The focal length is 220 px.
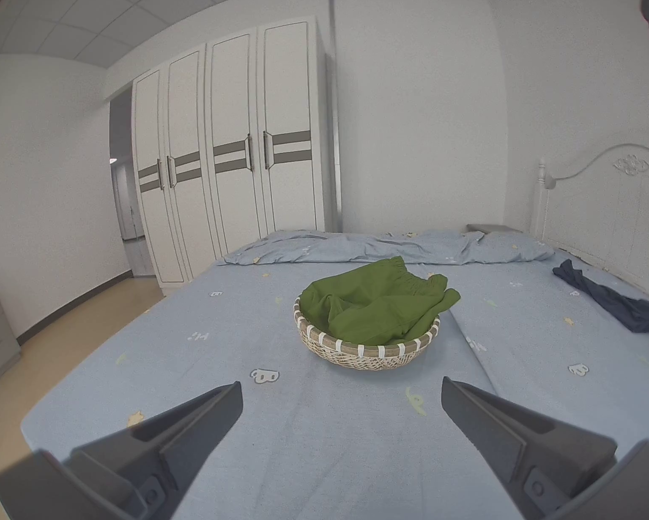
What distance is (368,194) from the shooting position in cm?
181.3

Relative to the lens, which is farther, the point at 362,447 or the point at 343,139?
the point at 343,139

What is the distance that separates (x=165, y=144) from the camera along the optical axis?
4.577 feet

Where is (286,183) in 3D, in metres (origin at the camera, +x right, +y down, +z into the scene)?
(-0.248, -0.495, 1.379)

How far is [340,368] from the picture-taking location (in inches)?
13.77

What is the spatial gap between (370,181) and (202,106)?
1.42 metres

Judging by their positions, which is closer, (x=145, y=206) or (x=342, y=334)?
(x=342, y=334)

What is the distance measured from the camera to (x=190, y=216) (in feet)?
5.07

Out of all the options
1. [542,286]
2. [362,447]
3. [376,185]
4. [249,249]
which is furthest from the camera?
[376,185]

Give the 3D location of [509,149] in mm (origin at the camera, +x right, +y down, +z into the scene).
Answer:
(1619, -1031, 1450)

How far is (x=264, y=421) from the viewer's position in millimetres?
255

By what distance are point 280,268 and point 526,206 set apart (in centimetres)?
189.0

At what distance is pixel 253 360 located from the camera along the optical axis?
381mm

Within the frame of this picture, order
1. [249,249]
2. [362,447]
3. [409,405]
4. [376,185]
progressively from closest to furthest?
1. [362,447]
2. [409,405]
3. [249,249]
4. [376,185]

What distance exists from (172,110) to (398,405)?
212.3cm

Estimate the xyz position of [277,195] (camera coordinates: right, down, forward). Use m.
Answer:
(-0.309, -0.427, 1.411)

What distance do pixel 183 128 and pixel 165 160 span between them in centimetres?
28.2

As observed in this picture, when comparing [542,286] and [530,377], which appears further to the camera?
[542,286]

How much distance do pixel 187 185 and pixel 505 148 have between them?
267.4cm

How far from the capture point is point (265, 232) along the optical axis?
150.4 centimetres

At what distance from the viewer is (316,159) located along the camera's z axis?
1311 mm

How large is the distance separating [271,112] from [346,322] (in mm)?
1442

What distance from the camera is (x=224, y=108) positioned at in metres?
1.27
